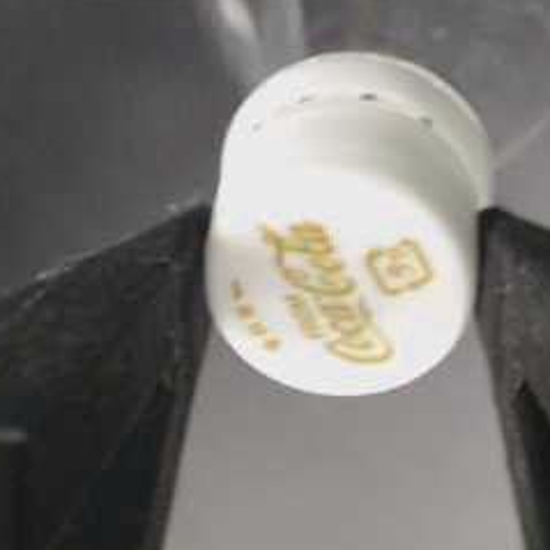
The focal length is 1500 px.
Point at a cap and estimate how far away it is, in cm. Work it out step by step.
Position in the image: (346, 258)
Opposite edges: (324, 395), (368, 55)
Apparent span = sqrt((368 - 324)**2 + (395 - 55)**2) = 343 px
True span ~ 3.8 cm
Distance = focal length * true span / apparent span = 1500 * 3.8 / 343 = 16.6 cm
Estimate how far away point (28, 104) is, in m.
0.388
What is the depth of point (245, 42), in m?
0.208
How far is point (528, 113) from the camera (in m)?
0.221
